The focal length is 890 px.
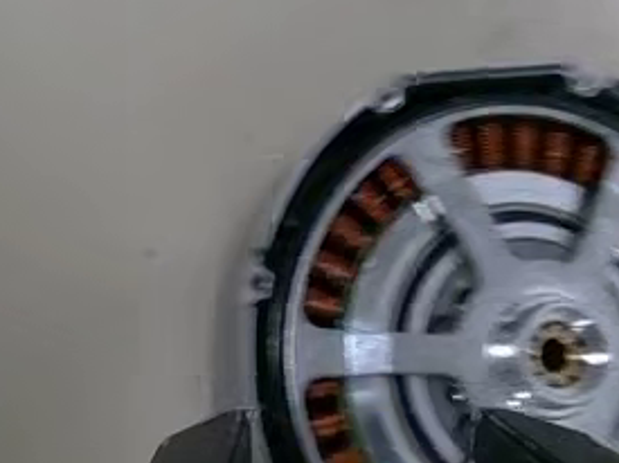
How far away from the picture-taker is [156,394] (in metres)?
0.140

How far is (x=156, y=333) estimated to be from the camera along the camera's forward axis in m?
0.143

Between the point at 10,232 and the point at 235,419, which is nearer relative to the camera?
the point at 235,419

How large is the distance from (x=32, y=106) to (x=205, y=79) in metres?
0.029

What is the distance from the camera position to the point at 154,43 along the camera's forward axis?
0.154m

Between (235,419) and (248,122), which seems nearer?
(235,419)

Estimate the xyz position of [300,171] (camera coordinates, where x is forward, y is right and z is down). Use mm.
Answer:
(151, -2, -9)

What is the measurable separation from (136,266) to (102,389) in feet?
0.068

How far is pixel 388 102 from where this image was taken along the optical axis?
0.504ft

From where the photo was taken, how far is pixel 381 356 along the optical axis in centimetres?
14.7

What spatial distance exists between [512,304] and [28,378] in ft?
0.247

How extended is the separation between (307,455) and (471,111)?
0.060 m

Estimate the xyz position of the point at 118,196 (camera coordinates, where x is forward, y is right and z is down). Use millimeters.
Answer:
(146, -31, -5)

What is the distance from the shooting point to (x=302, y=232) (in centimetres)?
14.6

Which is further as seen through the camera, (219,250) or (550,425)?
(219,250)

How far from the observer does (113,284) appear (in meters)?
0.143

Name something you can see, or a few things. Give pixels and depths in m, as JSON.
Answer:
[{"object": "motor housing", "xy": [518, 351], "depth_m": 0.133}]

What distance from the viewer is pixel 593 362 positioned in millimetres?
137
